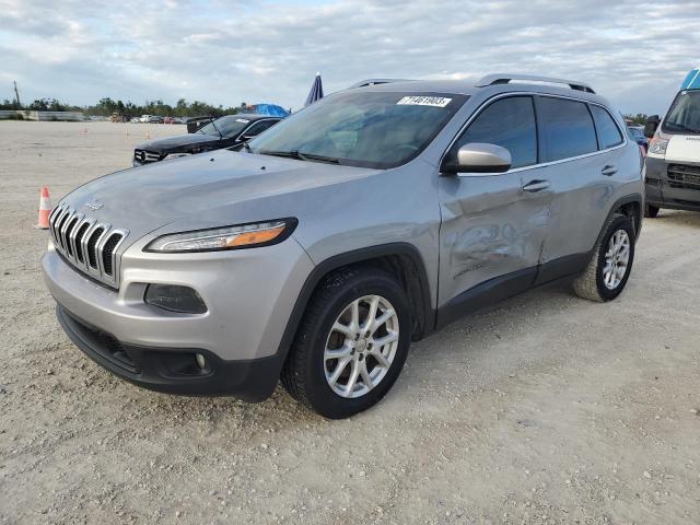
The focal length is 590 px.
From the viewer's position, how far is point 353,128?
3697mm

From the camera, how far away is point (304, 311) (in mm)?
2758

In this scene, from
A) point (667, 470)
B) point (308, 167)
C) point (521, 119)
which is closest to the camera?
point (667, 470)

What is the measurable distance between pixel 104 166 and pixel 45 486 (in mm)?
14806

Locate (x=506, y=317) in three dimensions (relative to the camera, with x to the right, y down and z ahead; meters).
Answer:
(1.23, 0.43, 4.65)

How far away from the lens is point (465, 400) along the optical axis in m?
3.34

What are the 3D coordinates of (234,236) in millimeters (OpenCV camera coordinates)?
(-490, -109, 2523)

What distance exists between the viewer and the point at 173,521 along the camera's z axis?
2.33 m

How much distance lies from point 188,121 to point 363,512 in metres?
13.6

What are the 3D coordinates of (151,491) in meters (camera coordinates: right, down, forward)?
(-0.83, 0.96, 2.49)

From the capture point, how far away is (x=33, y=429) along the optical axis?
113 inches

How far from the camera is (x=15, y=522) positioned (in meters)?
2.28

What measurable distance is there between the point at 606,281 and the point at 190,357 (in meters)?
3.75

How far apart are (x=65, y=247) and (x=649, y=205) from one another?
8.96 meters

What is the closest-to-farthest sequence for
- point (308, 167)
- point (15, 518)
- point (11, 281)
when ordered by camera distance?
point (15, 518) → point (308, 167) → point (11, 281)

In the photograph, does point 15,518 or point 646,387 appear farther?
point 646,387

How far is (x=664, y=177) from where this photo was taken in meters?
8.84

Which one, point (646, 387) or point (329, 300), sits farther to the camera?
point (646, 387)

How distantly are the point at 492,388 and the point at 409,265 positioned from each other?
37.4 inches

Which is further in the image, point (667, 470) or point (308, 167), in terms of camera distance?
point (308, 167)

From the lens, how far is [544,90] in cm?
421

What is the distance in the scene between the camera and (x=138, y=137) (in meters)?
36.0

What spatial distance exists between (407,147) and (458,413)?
4.92 feet
